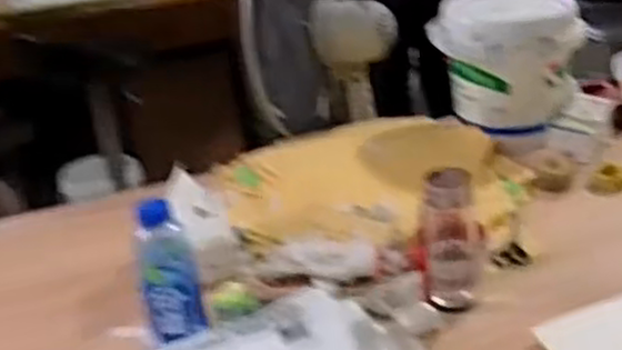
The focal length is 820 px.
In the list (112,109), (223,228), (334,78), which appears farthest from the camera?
(112,109)

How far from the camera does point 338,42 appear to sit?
1.590 metres

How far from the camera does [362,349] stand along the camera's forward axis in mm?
928

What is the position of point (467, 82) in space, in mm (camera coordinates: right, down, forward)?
(279, -165, 1443)

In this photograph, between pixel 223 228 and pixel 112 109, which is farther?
pixel 112 109

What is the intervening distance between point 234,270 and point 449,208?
0.337m

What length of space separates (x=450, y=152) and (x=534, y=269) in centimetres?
37.5

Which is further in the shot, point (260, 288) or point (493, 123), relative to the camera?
point (493, 123)

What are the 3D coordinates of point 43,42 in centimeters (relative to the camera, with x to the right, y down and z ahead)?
(-70.6, -36.4, 239.2)

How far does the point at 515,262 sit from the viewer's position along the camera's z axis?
45.03 inches

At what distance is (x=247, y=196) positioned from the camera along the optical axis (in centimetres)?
137.8

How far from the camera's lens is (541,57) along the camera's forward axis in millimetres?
1372

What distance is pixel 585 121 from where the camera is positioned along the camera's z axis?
4.567ft

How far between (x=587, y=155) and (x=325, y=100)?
0.524 m

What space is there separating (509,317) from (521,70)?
1.639 ft

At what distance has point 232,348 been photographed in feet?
3.221

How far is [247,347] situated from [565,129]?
710 millimetres

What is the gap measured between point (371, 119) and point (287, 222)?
39.9cm

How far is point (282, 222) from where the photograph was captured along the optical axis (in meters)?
1.325

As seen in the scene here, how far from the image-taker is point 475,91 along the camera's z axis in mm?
1435

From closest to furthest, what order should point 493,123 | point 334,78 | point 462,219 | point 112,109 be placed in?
point 462,219
point 493,123
point 334,78
point 112,109

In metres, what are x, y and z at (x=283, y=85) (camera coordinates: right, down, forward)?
(-0.047, -0.172, 1.591)
